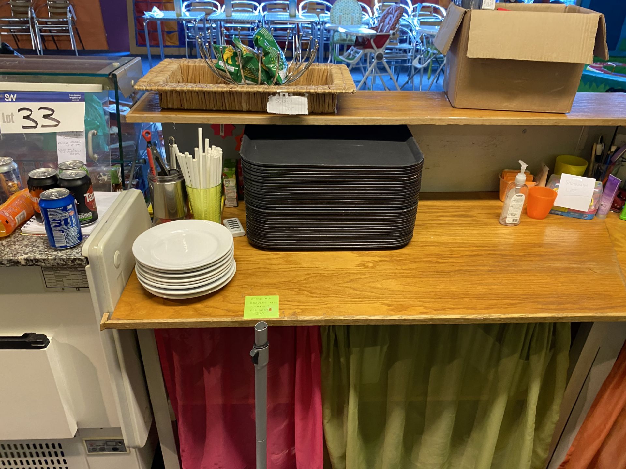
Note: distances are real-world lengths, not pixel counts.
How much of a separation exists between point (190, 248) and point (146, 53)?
20.5 ft

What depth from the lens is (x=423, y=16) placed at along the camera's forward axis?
579cm

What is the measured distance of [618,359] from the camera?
4.18 feet

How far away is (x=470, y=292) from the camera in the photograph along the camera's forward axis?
111 cm

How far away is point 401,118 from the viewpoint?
1.26 metres

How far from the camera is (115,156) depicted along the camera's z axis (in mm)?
1358

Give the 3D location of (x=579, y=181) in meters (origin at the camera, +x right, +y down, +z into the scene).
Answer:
(0.83, -0.16, 1.42)

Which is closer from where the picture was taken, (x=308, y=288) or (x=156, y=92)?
(x=308, y=288)

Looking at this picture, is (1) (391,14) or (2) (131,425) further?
(1) (391,14)

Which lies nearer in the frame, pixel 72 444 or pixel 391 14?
pixel 72 444

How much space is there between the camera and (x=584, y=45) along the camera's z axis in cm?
120

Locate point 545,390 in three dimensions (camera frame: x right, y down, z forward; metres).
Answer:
(0.70, 0.47, 1.38)

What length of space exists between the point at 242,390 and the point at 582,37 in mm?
1343

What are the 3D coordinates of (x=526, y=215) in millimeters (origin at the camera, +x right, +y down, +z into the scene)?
(687, -61, 1473)

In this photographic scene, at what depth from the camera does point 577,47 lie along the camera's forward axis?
1.20 meters

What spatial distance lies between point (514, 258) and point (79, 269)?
1127 mm

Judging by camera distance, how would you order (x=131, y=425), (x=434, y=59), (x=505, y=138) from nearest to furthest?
(x=131, y=425), (x=505, y=138), (x=434, y=59)

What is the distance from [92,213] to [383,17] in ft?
15.2

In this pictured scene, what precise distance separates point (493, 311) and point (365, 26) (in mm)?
4843

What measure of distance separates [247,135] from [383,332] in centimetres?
67

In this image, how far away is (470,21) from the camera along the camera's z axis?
1.21m

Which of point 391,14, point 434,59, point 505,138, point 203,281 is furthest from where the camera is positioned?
point 434,59

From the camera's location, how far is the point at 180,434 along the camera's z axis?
4.51 feet
